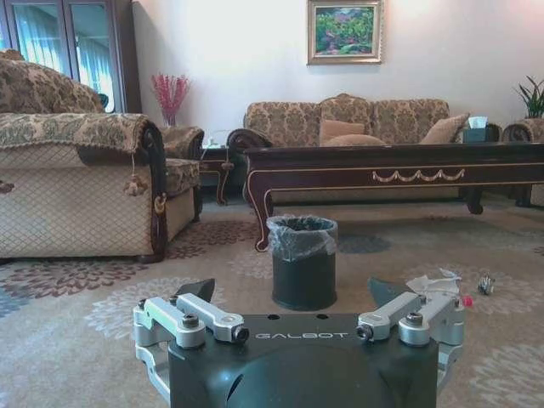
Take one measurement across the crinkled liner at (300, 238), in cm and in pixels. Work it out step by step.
Real span: about 22.1 cm
Edges: (269, 238), (337, 238)
Span in the image = 337 - 269 = 68 px
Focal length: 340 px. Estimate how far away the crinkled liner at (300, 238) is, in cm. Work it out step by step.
Depth = focal length * real span / span in the image = 340 * 22.1 / 68 = 110.5 cm
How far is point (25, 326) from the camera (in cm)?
102.9
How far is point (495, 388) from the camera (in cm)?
72.3
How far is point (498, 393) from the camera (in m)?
0.71
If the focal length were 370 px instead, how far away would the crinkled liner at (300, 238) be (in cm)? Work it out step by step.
Depth = focal length * real span / span in the image = 370 * 22.1 / 68 = 120.3 cm
